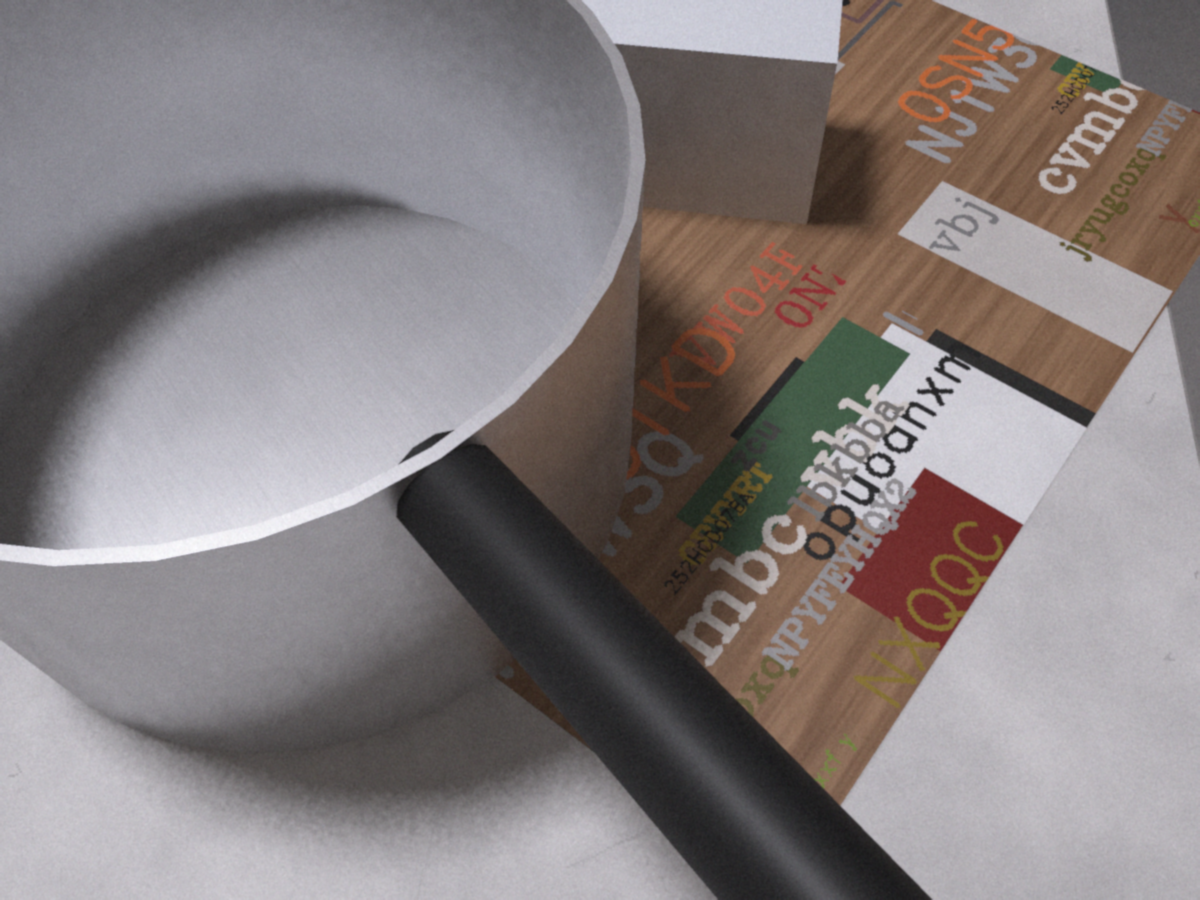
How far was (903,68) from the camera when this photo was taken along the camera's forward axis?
428mm

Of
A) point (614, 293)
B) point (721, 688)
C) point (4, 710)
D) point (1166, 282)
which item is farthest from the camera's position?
point (1166, 282)

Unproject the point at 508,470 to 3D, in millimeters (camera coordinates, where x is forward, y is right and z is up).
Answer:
(207, -17, -4)

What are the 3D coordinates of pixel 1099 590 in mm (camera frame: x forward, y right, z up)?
(312, 138, -39)

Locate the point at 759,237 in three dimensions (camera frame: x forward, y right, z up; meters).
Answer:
(0.384, 0.054, 0.072)

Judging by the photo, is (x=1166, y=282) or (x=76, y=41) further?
(x=1166, y=282)

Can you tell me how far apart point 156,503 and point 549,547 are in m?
0.185

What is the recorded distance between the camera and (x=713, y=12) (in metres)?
0.344

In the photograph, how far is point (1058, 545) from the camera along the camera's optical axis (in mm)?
320

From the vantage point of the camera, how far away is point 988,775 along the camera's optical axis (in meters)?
0.286

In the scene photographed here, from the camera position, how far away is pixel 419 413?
13.52 inches

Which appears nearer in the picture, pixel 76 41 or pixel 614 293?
pixel 614 293

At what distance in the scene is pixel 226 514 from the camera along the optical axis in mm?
326

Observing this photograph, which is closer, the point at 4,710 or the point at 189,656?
the point at 189,656

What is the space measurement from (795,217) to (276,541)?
0.799 feet

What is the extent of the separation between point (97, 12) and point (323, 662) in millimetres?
196

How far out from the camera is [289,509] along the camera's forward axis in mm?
326

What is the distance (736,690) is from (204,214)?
236 millimetres

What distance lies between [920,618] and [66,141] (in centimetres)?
28.1

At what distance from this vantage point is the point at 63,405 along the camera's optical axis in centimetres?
34.8

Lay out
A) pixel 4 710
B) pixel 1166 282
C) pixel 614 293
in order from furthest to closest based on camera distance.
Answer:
pixel 1166 282 → pixel 4 710 → pixel 614 293

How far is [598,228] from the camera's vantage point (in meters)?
0.316

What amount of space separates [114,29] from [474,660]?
0.670 feet
